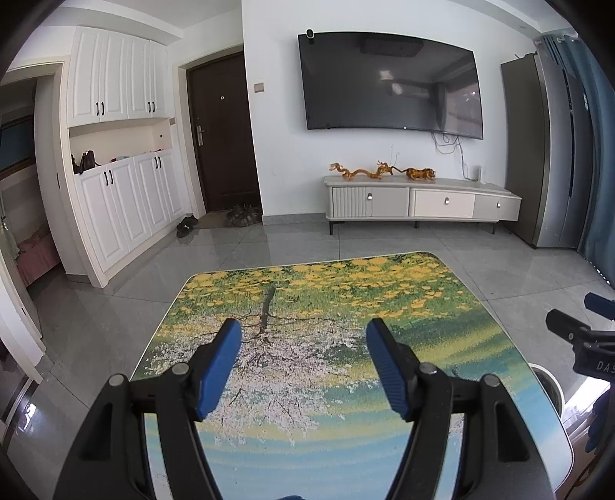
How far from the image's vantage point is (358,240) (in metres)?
1.691

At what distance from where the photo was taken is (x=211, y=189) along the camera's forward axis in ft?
8.884

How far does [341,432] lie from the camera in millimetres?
200

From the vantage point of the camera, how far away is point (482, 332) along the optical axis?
0.280 metres

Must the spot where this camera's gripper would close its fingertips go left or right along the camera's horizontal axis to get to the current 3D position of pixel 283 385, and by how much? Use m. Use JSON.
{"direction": "left", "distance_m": 0.025}

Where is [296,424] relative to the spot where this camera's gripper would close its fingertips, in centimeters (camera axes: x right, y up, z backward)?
(-0.9, -14.8, -8.4)

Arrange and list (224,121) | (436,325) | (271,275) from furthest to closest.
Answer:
(224,121) > (271,275) > (436,325)

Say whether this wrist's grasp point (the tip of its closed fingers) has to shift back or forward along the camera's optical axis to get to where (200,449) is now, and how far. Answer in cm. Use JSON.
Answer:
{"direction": "back", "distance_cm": 8.6}

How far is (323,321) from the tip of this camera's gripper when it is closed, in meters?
0.245

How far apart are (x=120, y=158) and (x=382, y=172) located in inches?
94.64

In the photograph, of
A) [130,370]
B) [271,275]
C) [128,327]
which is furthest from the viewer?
[128,327]

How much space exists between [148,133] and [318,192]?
2158 mm

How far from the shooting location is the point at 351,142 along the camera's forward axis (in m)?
1.711

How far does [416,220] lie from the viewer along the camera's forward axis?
168.1 centimetres

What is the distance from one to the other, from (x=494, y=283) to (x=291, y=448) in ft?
4.715

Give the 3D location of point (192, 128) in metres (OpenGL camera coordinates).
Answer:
(-1.370, 1.607, -2.339)

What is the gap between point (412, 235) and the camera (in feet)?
5.574

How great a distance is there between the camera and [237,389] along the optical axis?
26.1 cm

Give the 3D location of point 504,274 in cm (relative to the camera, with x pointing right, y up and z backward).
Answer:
(127.6, -9.9, -110.5)

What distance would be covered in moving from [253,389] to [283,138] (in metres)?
1.919

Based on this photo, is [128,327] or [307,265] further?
[128,327]

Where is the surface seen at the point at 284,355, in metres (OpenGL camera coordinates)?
(-0.028, -0.134, -0.310)

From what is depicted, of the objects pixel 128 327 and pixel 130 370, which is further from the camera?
pixel 128 327

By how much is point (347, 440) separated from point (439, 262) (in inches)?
16.86

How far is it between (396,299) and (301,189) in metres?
1.722

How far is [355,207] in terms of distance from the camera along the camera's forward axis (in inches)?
66.49

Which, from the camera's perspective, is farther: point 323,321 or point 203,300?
point 203,300
